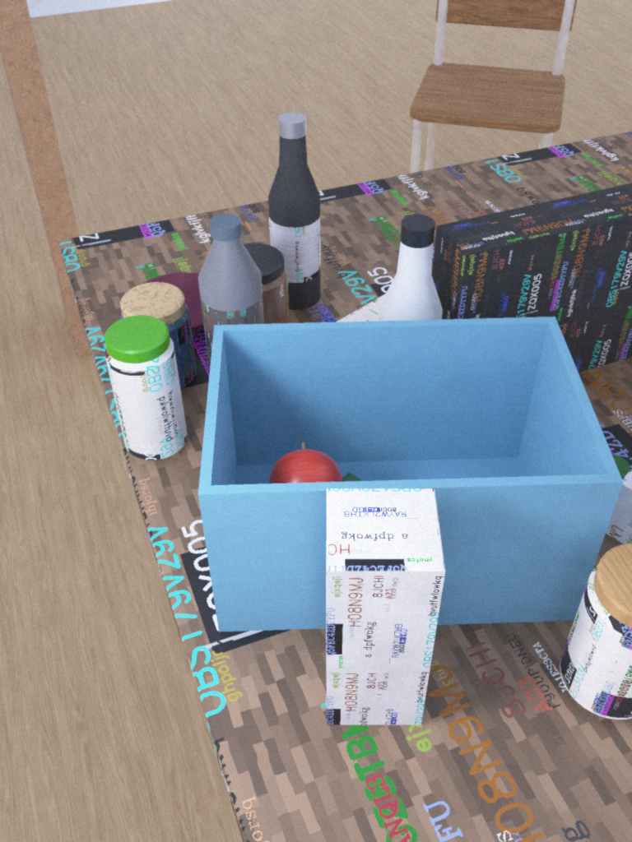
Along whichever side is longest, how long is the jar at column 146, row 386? 14.6 centimetres
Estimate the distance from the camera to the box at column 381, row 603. 53.7 centimetres
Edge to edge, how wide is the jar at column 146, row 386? 6.3 centimetres
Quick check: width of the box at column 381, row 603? 7.1 centimetres
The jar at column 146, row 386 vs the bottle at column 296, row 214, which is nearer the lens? The jar
